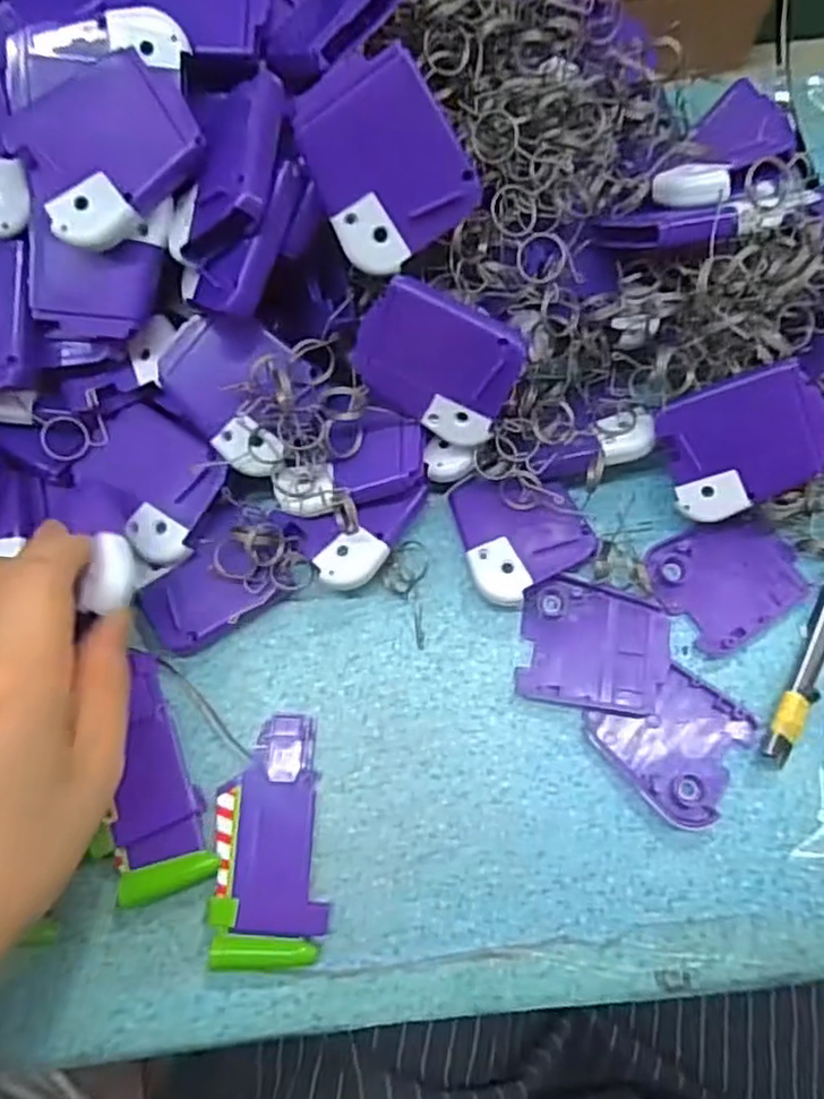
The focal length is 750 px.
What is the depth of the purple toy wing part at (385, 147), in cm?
25.7
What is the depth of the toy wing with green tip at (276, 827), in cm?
29.0
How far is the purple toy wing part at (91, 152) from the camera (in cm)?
26.4
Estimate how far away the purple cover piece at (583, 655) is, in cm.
31.0
